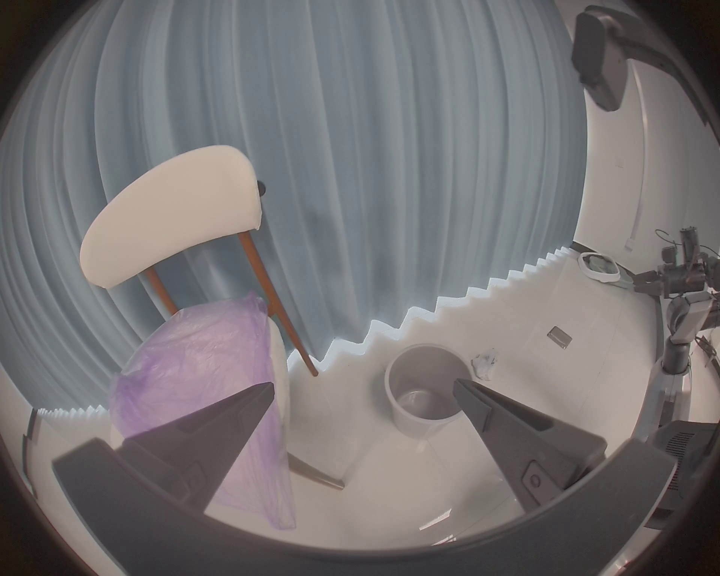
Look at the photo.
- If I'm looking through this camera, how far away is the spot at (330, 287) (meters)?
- 0.685 m
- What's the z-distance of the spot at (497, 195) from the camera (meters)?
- 0.711 m
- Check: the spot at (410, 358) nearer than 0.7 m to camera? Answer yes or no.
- yes
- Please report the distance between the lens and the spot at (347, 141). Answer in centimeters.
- 48.5 cm
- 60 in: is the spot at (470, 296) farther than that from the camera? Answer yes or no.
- no
